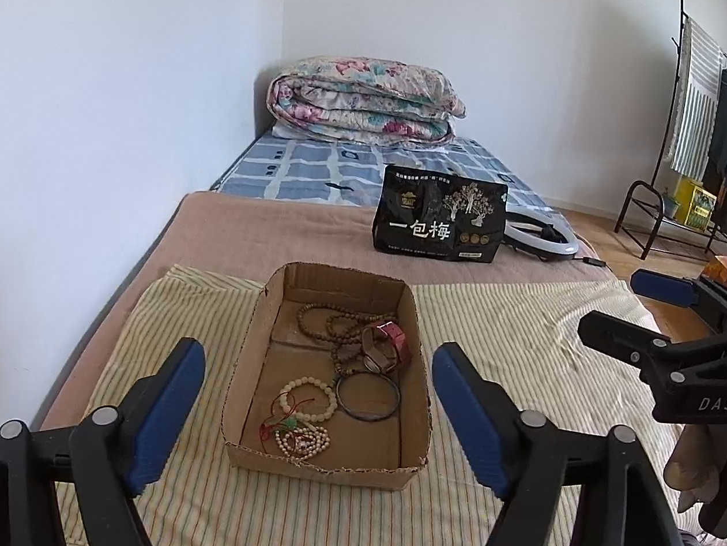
is the black snack bag near (x=441, y=221) less than 30 centimeters across
(Y/N) Y.
The black snack bag near (x=441, y=221) is fixed in place. Closer to the camera or farther from it: which way does the red-strapped watch have to go to reach it? Farther.
On screen, must the black snack bag near (x=441, y=221) move down or up to reach the red-strapped watch? Down.
